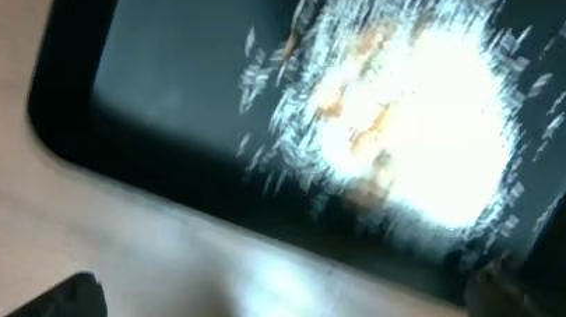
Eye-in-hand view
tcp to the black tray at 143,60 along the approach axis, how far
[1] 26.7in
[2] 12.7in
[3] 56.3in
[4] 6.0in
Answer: [4] 6.0in
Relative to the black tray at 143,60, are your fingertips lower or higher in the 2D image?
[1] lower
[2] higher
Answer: [1] lower
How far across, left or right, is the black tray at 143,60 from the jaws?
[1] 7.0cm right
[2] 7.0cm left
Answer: [2] 7.0cm left
